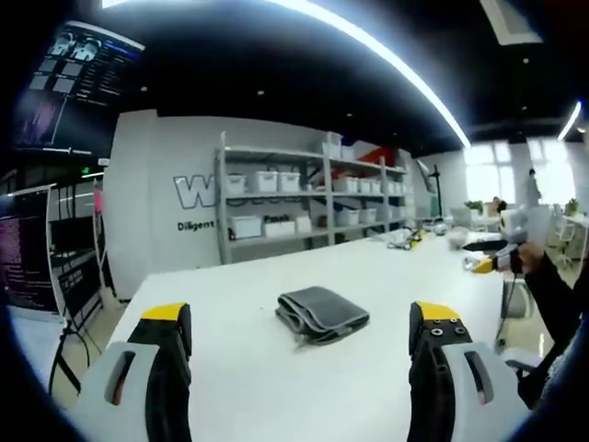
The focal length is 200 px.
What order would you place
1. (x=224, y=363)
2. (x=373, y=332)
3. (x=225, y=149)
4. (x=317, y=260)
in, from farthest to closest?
(x=225, y=149)
(x=317, y=260)
(x=373, y=332)
(x=224, y=363)

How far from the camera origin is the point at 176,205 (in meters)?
2.31

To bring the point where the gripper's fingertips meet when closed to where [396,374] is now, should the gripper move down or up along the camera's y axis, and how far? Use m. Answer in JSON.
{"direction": "down", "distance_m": 0.227}

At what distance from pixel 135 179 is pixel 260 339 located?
2.62m

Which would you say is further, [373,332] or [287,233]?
[287,233]

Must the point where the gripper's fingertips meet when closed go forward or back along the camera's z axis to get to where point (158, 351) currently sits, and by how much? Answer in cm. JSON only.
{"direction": "back", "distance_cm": 7.2}

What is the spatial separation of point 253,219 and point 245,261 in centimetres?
68.5

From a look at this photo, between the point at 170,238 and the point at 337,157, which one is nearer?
the point at 170,238

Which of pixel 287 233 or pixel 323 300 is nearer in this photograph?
pixel 323 300

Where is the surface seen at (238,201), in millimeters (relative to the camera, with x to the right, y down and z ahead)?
(-871, -281, 2795)

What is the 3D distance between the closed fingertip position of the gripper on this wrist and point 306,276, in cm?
74.5

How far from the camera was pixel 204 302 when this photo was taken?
583mm

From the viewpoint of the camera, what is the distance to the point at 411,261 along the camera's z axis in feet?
2.89

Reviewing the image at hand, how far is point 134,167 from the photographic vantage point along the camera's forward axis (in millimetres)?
1829

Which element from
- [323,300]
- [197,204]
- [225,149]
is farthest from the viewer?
[197,204]

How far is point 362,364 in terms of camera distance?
11.28 inches

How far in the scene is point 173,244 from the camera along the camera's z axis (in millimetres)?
2283

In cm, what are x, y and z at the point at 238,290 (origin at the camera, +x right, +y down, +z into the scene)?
(-22.9, 27.3, 70.3)

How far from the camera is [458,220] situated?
7.402ft

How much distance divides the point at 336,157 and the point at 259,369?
3063 millimetres

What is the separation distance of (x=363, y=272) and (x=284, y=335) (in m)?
0.53

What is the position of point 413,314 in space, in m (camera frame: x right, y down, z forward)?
(0.073, 0.060, 0.097)

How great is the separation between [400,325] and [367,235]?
382.9 centimetres

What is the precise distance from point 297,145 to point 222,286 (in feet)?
10.10

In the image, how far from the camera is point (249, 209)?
9.511 ft

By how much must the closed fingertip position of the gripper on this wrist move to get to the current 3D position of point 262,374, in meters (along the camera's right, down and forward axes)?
(-0.063, 0.239, 0.154)

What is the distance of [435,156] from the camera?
486.6cm
